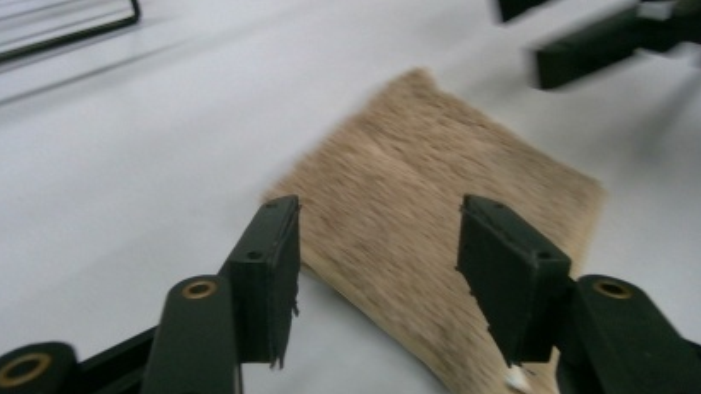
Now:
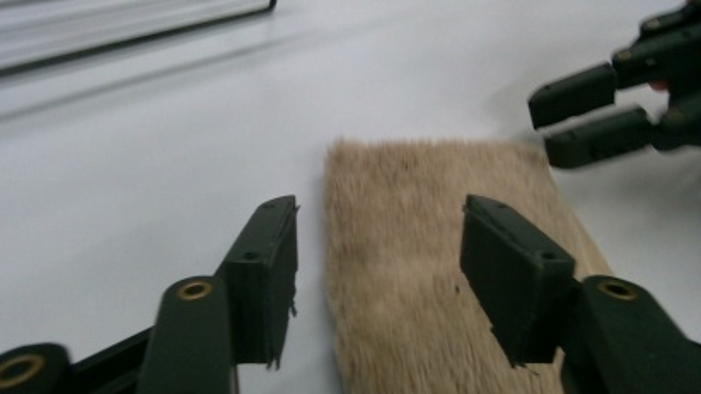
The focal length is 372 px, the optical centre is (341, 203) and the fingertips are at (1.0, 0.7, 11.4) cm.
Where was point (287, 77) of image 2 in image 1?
[156, 94]
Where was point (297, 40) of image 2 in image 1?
[168, 50]
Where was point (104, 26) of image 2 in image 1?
out of view
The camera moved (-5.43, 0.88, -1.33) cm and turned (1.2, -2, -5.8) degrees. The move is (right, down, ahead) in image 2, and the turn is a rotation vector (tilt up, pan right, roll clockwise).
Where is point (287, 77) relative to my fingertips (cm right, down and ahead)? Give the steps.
Same point in image 1: (156, 94)
Lens distortion: small
With the camera's turn undone = (156, 94) rotated by (-1.2, 2, 5.8) degrees = (184, 87)
Shift in x = 184 - 287 = -103 px
Pixels from centre = 184 - 341 = -157 px
Depth = (focal length * move right - pixels from centre * move ahead) / shift = (372 * (-5.43) - (-157) * (-1.33)) / (-103) = (-2019.96 - 208.81) / (-103) = -2228.77 / (-103) = 21.6 cm
Right of the camera = (x - centre x) * depth / focal length = (287 - 341) * 21.6 / 372 = -3.1 cm
Down from the camera = (y - centre y) * depth / focal length = (77 - 203) * 21.6 / 372 = -7.3 cm
From the fingertips = (right, down, depth) - fingertips = (-3.1, -7.3, 21.6) - (1.0, 0.7, 11.4) = (-4.1, -8.0, 10.2) cm
If I closed now, would that point be between the fingertips? no
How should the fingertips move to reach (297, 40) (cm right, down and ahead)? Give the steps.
Same point in image 1: (168, 50)
Lens distortion: small
With the camera's turn undone = (168, 50) rotated by (-1.2, 2, 5.8) degrees = (200, 46)
Shift in x = 200 - 297 = -97 px
Pixels from centre = 200 - 341 = -141 px
Depth = (focal length * move right - pixels from centre * move ahead) / shift = (372 * (-5.43) - (-141) * (-1.33)) / (-97) = (-2019.96 - 187.53) / (-97) = -2207.49 / (-97) = 22.8 cm
Right of the camera = (x - centre x) * depth / focal length = (297 - 341) * 22.8 / 372 = -2.7 cm
Down from the camera = (y - centre y) * depth / focal length = (40 - 203) * 22.8 / 372 = -10.0 cm
From the fingertips = (right, down, depth) - fingertips = (-2.7, -10.0, 22.8) - (1.0, 0.7, 11.4) = (-3.7, -10.7, 11.4) cm
If I closed now, would that point be between the fingertips? no
